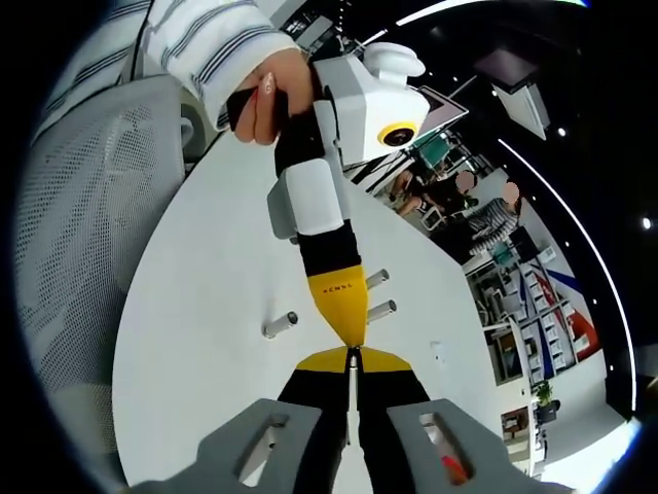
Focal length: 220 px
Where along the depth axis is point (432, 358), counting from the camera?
roughly 43.4 cm

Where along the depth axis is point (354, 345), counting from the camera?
roughly 10.6 cm

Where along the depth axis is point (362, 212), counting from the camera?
roughly 56.3 cm

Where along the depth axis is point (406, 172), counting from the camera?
roughly 221.1 cm

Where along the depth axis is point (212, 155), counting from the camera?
roughly 31.0 cm

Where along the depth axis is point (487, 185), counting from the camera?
roughly 473.7 cm

